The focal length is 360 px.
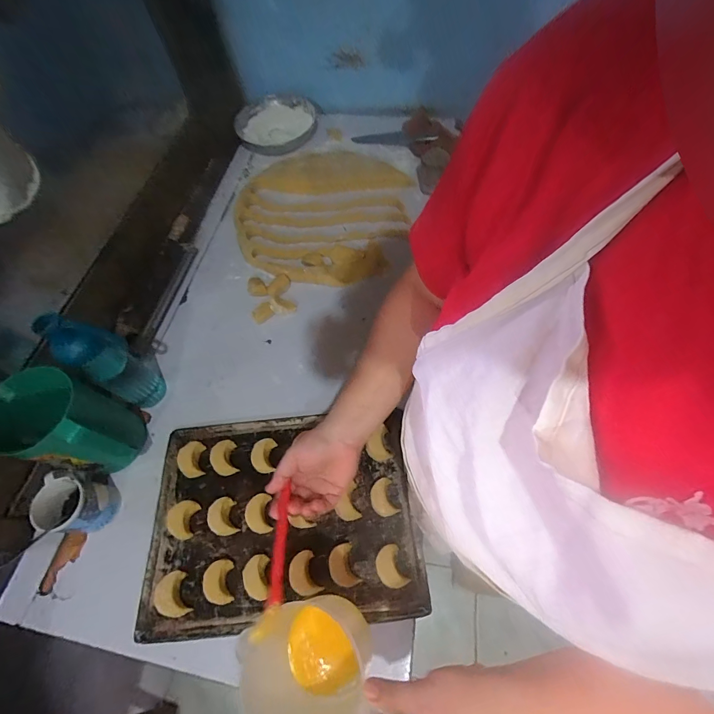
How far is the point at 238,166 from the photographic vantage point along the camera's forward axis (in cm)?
113.2

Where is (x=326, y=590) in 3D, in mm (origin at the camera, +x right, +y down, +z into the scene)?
(-48, 369, 565)

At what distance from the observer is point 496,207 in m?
0.22

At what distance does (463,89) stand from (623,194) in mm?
1318

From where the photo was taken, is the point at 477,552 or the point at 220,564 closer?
the point at 477,552

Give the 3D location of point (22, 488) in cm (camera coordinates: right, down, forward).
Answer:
(-57.7, 22.8, 61.8)

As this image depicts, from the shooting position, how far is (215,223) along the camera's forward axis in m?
1.05

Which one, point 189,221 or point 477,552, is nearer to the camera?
point 477,552

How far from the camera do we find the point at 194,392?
76.2 cm

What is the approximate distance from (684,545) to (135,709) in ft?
5.10

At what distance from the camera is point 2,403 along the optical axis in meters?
0.55

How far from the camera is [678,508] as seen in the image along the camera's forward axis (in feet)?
0.55

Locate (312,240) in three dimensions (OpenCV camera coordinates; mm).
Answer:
(-120, -316, 969)

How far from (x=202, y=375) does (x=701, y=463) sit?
797 millimetres

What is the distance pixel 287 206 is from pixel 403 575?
0.95 m

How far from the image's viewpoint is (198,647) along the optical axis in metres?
0.54

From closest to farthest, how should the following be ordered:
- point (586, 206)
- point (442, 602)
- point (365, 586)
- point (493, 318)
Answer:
1. point (586, 206)
2. point (493, 318)
3. point (365, 586)
4. point (442, 602)

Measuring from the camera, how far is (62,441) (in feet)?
1.66

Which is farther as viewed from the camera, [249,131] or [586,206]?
[249,131]

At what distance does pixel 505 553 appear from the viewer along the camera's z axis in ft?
0.76

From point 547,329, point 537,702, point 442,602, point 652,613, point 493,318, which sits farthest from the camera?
point 442,602

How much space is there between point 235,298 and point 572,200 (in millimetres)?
831

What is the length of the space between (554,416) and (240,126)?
1.51 m
